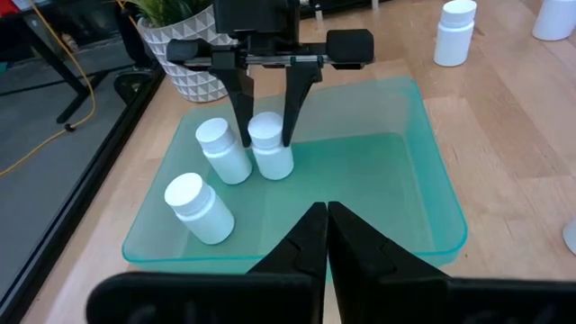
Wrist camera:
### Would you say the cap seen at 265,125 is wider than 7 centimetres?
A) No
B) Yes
A) No

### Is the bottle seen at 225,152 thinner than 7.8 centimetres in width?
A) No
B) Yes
B) Yes

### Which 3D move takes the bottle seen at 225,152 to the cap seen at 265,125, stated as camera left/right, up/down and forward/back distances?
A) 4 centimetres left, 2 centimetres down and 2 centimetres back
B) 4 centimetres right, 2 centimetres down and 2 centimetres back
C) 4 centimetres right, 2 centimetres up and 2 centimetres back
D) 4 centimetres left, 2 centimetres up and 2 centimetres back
C) 4 centimetres right, 2 centimetres up and 2 centimetres back

